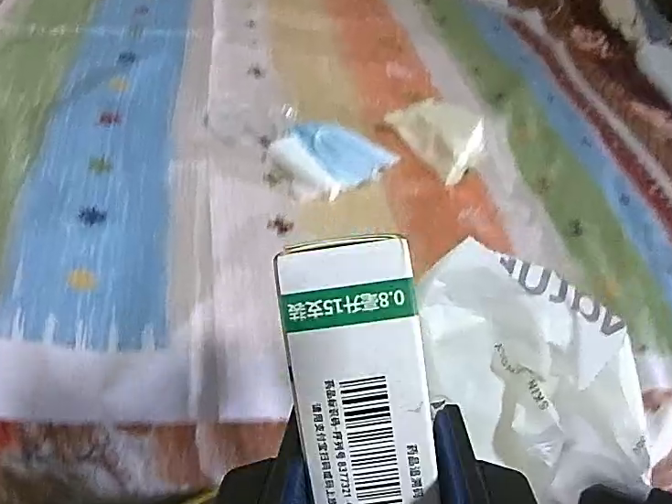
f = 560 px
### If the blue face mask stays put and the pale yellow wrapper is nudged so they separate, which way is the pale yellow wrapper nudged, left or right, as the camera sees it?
right

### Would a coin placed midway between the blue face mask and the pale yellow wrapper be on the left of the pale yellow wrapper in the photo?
yes

